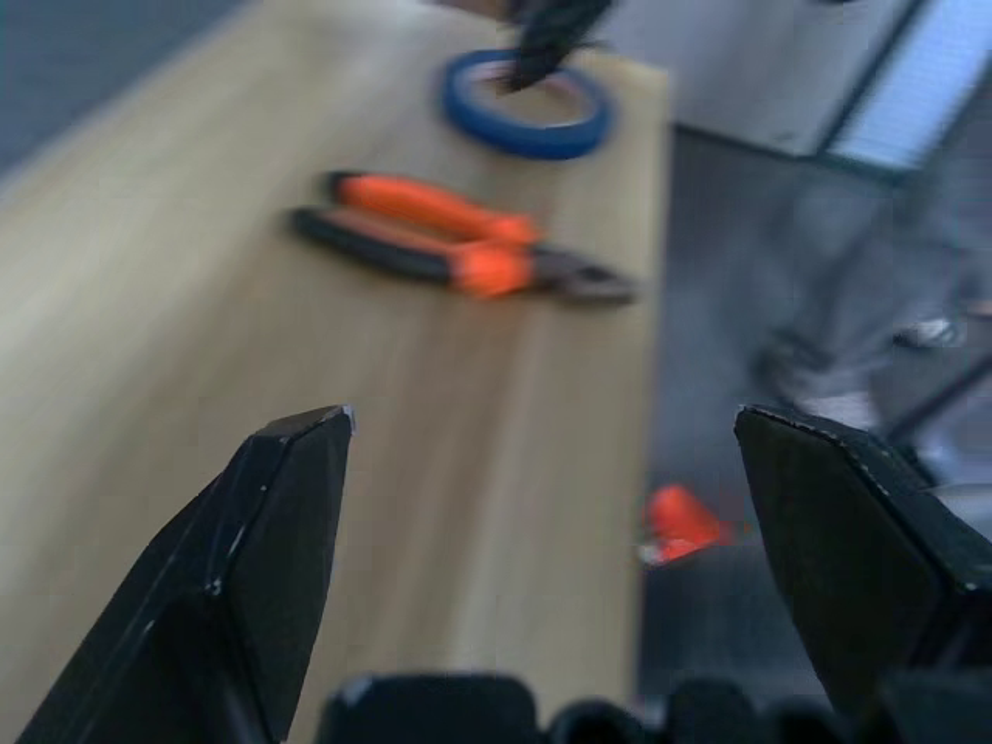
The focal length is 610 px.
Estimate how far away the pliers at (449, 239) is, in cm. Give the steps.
Real size ≈ 15.5 cm
Endpoints: (330, 203), (635, 297)
Size in pixels = √((635 − 330)² + (297 − 203)²) = 319 px
Distance = focal length × real size / size in pixels = 610 × 15.5 / 319 = 29.6 cm
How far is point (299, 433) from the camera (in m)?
0.08
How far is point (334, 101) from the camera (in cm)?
36.3
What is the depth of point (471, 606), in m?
0.20
